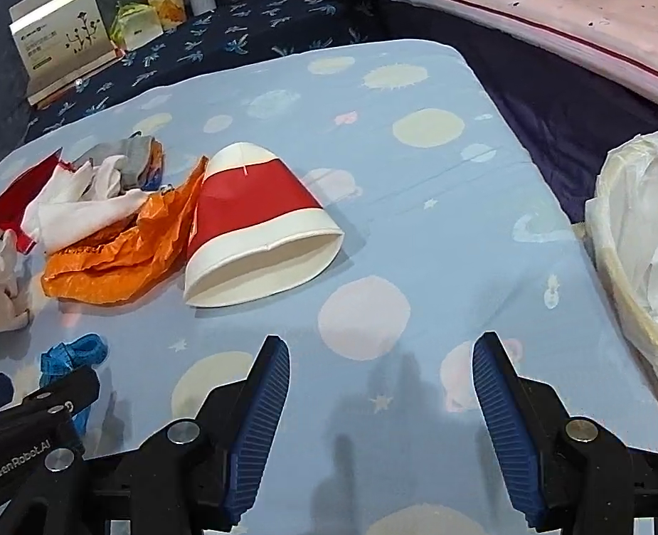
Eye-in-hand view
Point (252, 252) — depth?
Somewhere near 0.215 meters.
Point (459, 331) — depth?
Somewhere near 0.200 meters.
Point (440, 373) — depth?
Somewhere near 0.189 meters.
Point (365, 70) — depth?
Somewhere near 0.410 meters.
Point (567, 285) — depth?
Somewhere near 0.200 meters.
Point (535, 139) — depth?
Somewhere near 0.671 meters.
